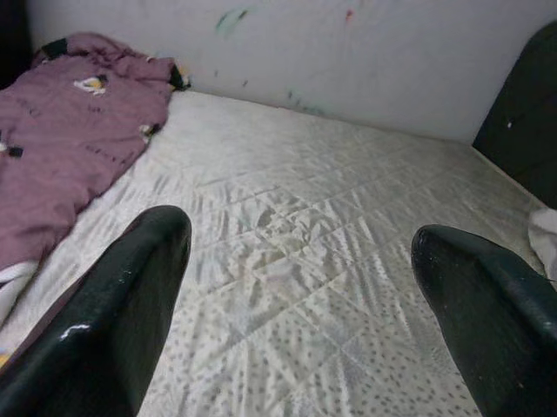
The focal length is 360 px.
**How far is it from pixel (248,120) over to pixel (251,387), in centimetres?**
Just about 94.3 centimetres.

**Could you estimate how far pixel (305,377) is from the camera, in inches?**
18.2 inches.

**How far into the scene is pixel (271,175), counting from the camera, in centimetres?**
91.0 centimetres.

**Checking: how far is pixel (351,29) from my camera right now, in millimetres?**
The camera is 1289 millimetres from pixel (351,29).

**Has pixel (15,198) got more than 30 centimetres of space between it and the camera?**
yes

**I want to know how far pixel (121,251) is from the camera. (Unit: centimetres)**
Its depth is about 7.3 centimetres.

